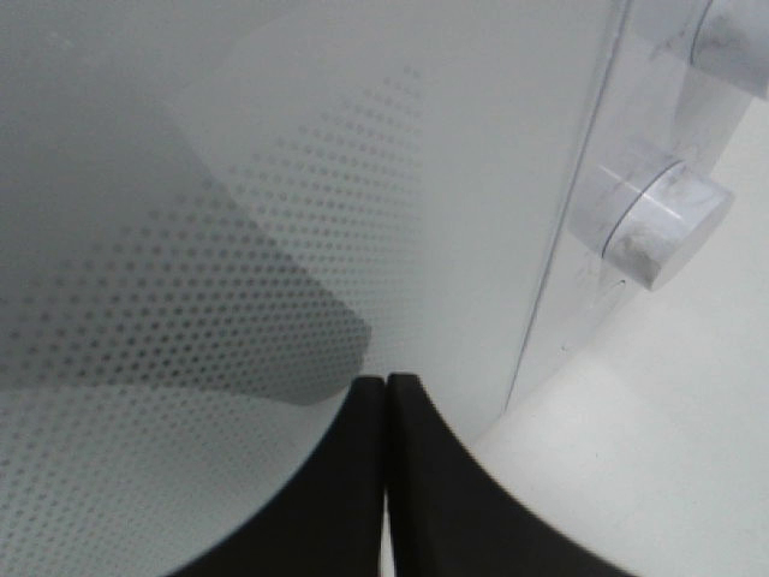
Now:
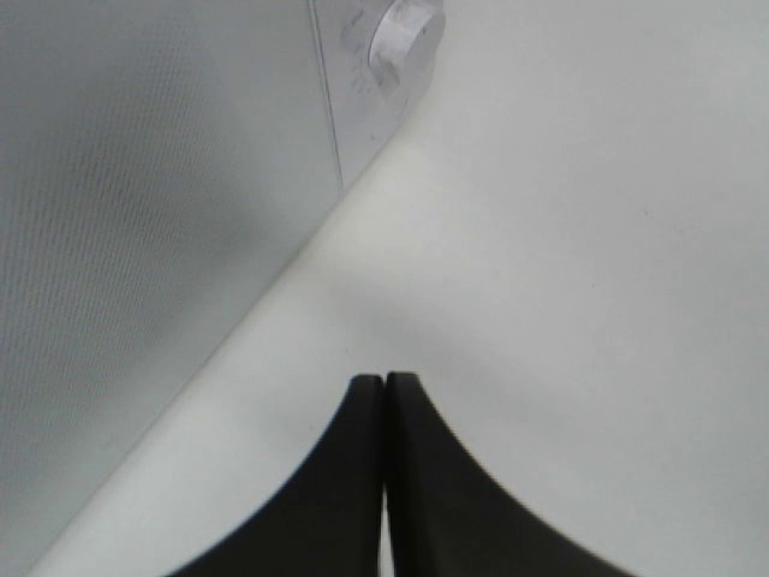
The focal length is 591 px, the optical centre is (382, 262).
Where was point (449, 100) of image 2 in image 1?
[662, 315]
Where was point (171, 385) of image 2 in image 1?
out of view
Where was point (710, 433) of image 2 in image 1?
out of view
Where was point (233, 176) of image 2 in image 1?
hidden
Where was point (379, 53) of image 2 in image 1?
[629, 238]
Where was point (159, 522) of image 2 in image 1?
out of view
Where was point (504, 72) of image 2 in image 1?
[741, 295]
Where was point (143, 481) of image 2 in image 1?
out of view
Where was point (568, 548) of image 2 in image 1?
on the gripper
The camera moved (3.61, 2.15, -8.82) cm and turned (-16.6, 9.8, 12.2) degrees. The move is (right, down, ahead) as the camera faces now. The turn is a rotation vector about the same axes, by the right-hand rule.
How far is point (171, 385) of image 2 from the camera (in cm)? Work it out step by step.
Same point in image 1: out of view, so can't triangulate
Estimated depth ≈ 30.9 cm
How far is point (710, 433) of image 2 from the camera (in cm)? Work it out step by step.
Same point in image 1: out of view, so can't triangulate
Estimated depth ≈ 33.3 cm
